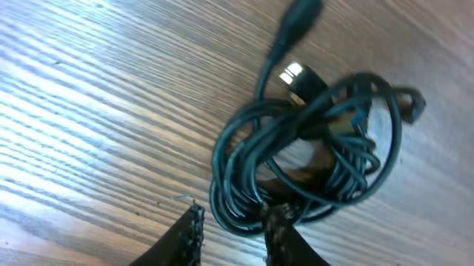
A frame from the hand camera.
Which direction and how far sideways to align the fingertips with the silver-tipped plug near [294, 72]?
right 0.039 metres
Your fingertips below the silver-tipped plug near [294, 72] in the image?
yes
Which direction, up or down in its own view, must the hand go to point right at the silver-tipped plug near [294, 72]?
up
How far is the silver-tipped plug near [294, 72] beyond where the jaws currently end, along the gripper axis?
0.094 metres
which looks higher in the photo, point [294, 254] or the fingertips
the fingertips
